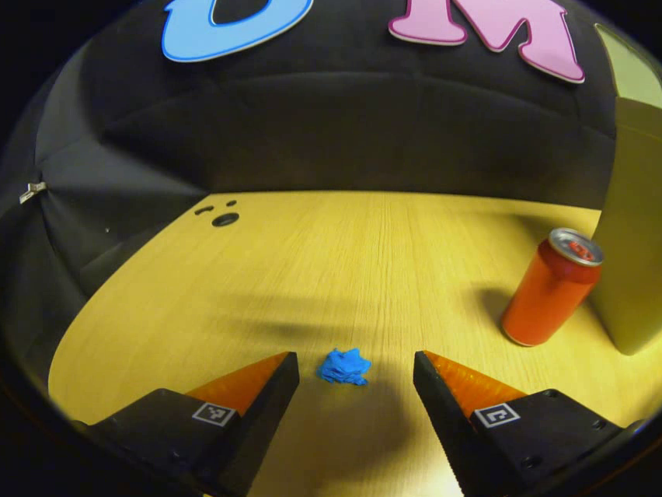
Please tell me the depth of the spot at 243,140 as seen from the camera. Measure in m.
around 0.395 metres
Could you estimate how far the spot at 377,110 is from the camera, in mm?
around 327 millimetres
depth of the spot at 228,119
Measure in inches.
around 14.2 inches
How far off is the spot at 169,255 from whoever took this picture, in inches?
around 13.7 inches
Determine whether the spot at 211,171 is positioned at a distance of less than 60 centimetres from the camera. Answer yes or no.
yes
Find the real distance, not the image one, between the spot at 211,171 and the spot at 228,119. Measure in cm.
around 13.8 centimetres
